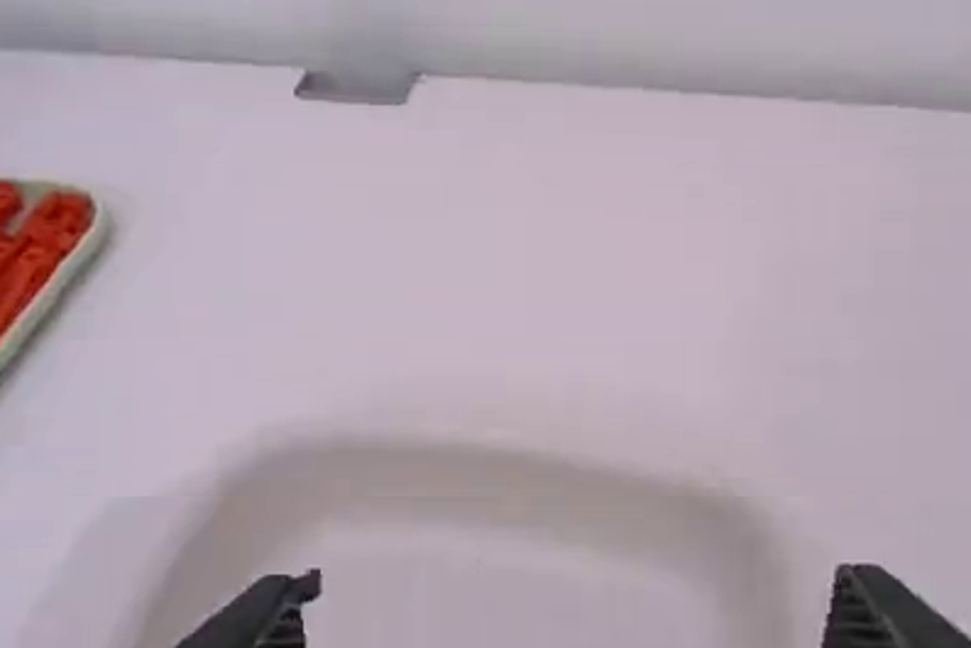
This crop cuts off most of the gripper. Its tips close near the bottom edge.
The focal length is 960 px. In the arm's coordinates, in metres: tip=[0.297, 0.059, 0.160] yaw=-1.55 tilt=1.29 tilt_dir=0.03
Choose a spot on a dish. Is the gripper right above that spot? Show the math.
Dish: pixel (495, 614)
Where the gripper would land: below the image
Gap right in the image ~ -0.032 m
Gap up in the image ~ 0.106 m
Image right, in the arm's axes = (cos(yaw), sin(yaw)) = (cos(-1.55), sin(-1.55)) = (0.021, -1.000)
Image up, in the arm's axes = (-sin(yaw), cos(yaw)) = (1.000, 0.021)
Move = gap right * image right + gap up * image up = -0.032 * (0.021, -1.000) + 0.106 * (1.000, 0.021) = (0.105, 0.034) m
Goal = tip + move = (0.297, 0.059) + (0.105, 0.034) = (0.402, 0.093) m
Distance to move = sqrt(0.105**2 + 0.034**2) = 0.110 m
Lined up (within 0.02 m)? 0.110 >= 0.02, so no
